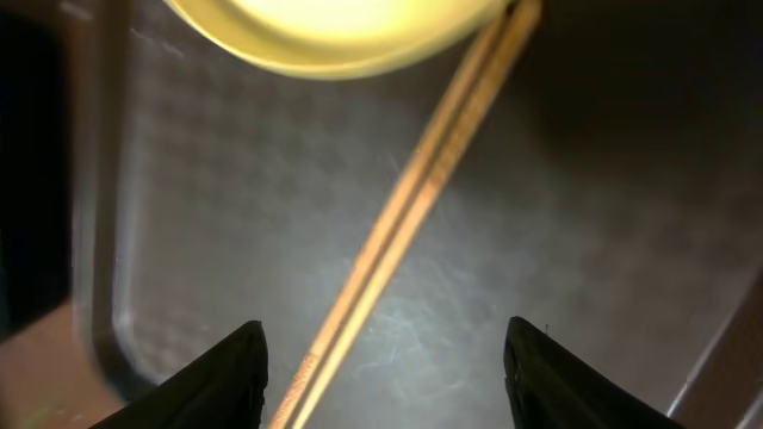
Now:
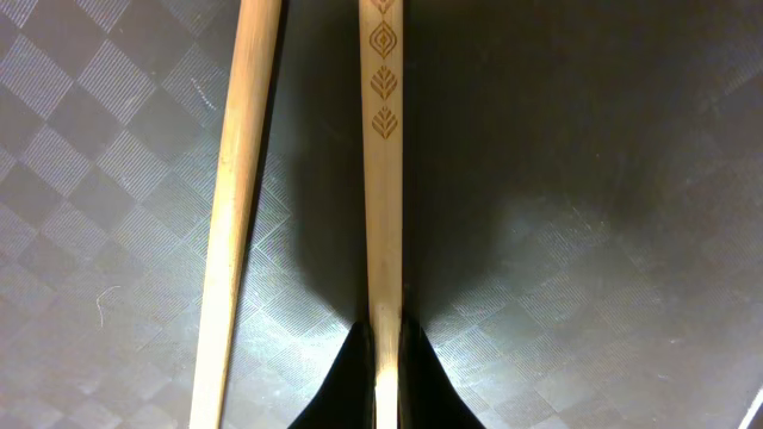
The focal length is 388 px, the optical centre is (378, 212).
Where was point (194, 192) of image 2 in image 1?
[371, 205]
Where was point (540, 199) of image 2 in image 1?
[550, 255]
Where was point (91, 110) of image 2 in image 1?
[337, 154]
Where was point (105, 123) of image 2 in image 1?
[341, 162]
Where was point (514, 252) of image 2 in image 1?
[530, 281]
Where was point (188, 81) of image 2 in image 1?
[388, 154]
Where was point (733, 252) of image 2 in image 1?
[657, 314]
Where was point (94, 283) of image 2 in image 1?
[299, 238]
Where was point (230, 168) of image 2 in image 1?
[395, 198]
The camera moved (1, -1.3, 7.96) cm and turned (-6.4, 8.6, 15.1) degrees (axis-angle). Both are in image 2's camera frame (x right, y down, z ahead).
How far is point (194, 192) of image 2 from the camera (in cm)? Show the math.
In image 1: (371, 205)
Lens distortion: small
With the camera's turn undone = (371, 205) rotated by (6.4, -8.6, -15.1) degrees = (305, 171)
Parallax in x = 305 - 194 = 111 px
Pixels from centre = 305 - 378 = -73 px
Depth = (focal length · move right - pixels from centre · move ahead) / parallax = (388 · 1 - (-73) · 7.96) / 111 = (388 - (-581.08)) / 111 = 969.08 / 111 = 8.7 cm
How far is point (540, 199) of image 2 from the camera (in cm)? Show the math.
In image 1: (550, 255)
Lens distortion: small
With the camera's turn undone = (550, 255) rotated by (6.4, -8.6, -15.1) degrees = (484, 174)
Parallax in x = 484 - 540 = -56 px
Pixels from centre = 484 - 378 = 106 px
Depth = (focal length · move right - pixels from centre · move ahead) / parallax = (388 · 1 - 106 · 7.96) / (-56) = (388 - 843.76) / (-56) = -455.76 / (-56) = 8.1 cm
